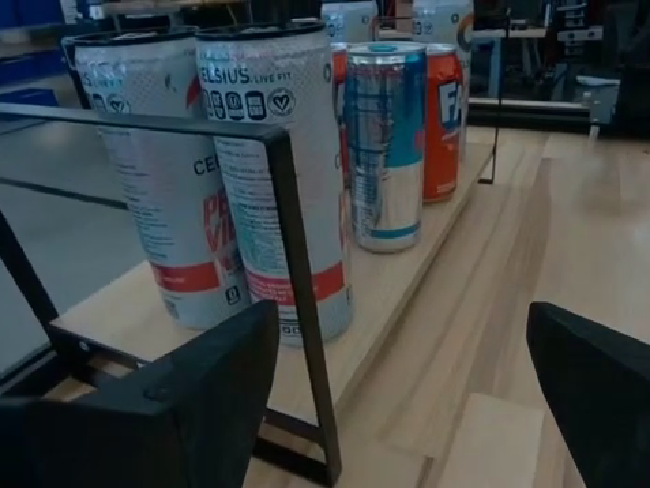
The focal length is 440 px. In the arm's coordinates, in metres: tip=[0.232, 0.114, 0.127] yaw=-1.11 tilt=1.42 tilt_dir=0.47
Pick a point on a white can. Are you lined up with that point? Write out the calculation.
White can: at (354, 22)
Going straight down, the gripper lands: below the picture
Error right in the picture ≈ -0.025 m
Error up in the picture ≈ 0.381 m
Picture right, in the arm's axes = (cos(yaw), sin(yaw)) = (cos(-1.11), sin(-1.11)) = (0.445, -0.896)
Picture up, in the arm's axes = (-sin(yaw), cos(yaw)) = (0.896, 0.445)
Move = error right * picture right + error up * picture up = -0.025 * (0.445, -0.896) + 0.381 * (0.896, 0.445) = (0.330, 0.192) m
New position = tip + move = (0.232, 0.114) + (0.330, 0.192) = (0.562, 0.306) m
Distance to move = sqrt(0.330^2 + 0.192^2) = 0.382 m
Lined up (within 0.02 m)? 0.382 >= 0.02, so no
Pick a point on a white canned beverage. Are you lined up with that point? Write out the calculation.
White canned beverage: at (136, 67)
Going straight down, the gripper lands: below the picture
Error right in the picture ≈ -0.104 m
Error up in the picture ≈ 0.104 m
Picture right, in the arm's axes = (cos(yaw), sin(yaw)) = (cos(-1.11), sin(-1.11)) = (0.445, -0.896)
Picture up, in the arm's axes = (-sin(yaw), cos(yaw)) = (0.896, 0.445)
Move = error right * picture right + error up * picture up = -0.104 * (0.445, -0.896) + 0.104 * (0.896, 0.445) = (0.047, 0.139) m
New position = tip + move = (0.232, 0.114) + (0.047, 0.139) = (0.279, 0.253) m
Distance to move = sqrt(0.047^2 + 0.139^2) = 0.147 m
Lined up (within 0.02 m)? 0.147 >= 0.02, so no
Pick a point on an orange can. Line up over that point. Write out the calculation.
Orange can: at (446, 89)
Going straight down, the gripper lands: below the picture
Error right in the picture ≈ 0.044 m
Error up in the picture ≈ 0.260 m
Picture right, in the arm's axes = (cos(yaw), sin(yaw)) = (cos(-1.11), sin(-1.11)) = (0.445, -0.896)
Picture up, in the arm's axes = (-sin(yaw), cos(yaw)) = (0.896, 0.445)
Move = error right * picture right + error up * picture up = 0.044 * (0.445, -0.896) + 0.260 * (0.896, 0.445) = (0.253, 0.076) m
New position = tip + move = (0.232, 0.114) + (0.253, 0.076) = (0.485, 0.190) m
Distance to move = sqrt(0.253^2 + 0.076^2) = 0.264 m
Lined up before moving (within 0.02 m)? 0.264 >= 0.02, so no
